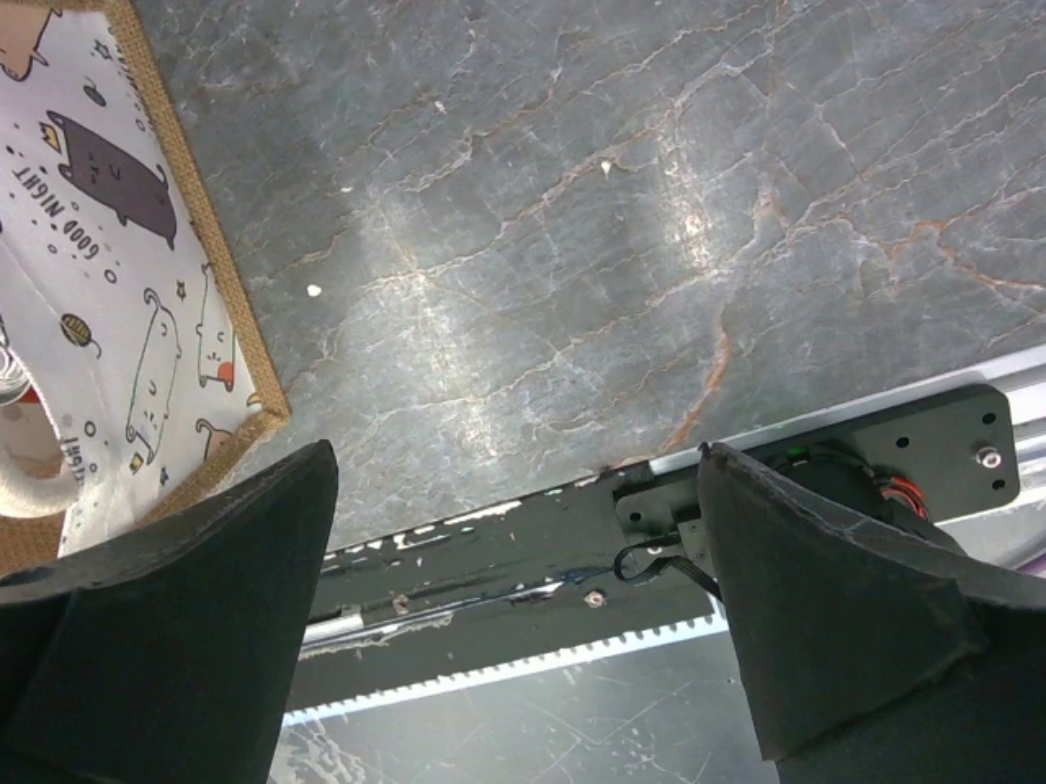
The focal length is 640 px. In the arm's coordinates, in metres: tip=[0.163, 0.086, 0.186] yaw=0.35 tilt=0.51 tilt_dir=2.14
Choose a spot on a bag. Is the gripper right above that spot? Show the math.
Bag: at (128, 327)
Going straight down, the gripper lands at: (562, 289)
Gap right in the image ≈ -0.164 m
Gap up in the image ≈ 0.001 m
Image right, in the arm's axes = (cos(yaw), sin(yaw)) = (cos(0.35), sin(0.35)) = (0.939, 0.343)
Image up, in the arm's axes = (-sin(yaw), cos(yaw)) = (-0.343, 0.939)
Move = gap right · image right + gap up · image up = -0.164 · (0.939, 0.343) + 0.001 · (-0.343, 0.939) = (-0.154, -0.055) m
Goal = tip + move = (0.163, 0.086) + (-0.154, -0.055) = (0.009, 0.031) m
Length of the move = √((-0.154)² + (-0.055)²) = 0.164 m
Lined up (within 0.02 m)? 0.164 ≥ 0.02, so no
